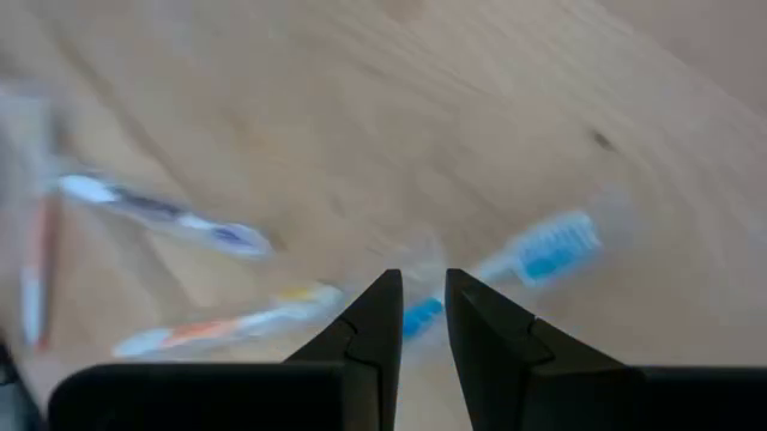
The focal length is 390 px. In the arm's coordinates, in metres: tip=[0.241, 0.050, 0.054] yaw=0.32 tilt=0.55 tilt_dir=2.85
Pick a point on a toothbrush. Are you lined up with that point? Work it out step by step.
Toothbrush: at (542, 255)
Where the gripper would land: (473, 255)
Gap right in the picture ≈ 0.027 m
Gap up in the picture ≈ 0.001 m
Picture right, in the arm's axes = (cos(yaw), sin(yaw)) = (cos(0.32), sin(0.32)) = (0.949, 0.315)
Picture up, in the arm's axes = (-sin(yaw), cos(yaw)) = (-0.315, 0.949)
Move = gap right · picture right + gap up · picture up = 0.027 · (0.949, 0.315) + 0.001 · (-0.315, 0.949) = (0.025, 0.009) m
Target = tip + move = (0.241, 0.050) + (0.025, 0.009) = (0.266, 0.059) m
Length of the move = √(0.025² + 0.009²) = 0.027 m
Lined up (within 0.02 m)? 0.027 ≥ 0.02, so no
